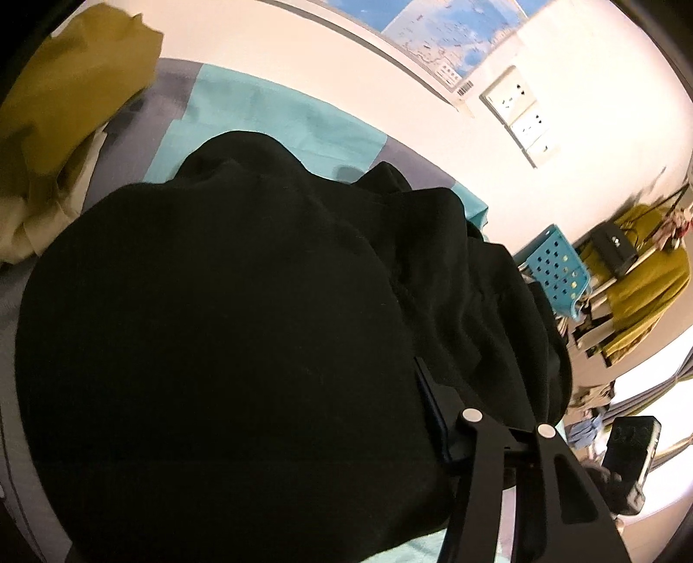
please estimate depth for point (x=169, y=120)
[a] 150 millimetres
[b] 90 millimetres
a

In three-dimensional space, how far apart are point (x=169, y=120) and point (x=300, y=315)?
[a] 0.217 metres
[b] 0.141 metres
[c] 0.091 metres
a

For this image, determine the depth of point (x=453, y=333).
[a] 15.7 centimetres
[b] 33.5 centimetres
a

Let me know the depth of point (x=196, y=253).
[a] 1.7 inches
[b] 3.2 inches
b

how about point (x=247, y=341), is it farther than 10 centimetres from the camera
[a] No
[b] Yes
a

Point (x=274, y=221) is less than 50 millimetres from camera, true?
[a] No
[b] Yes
a

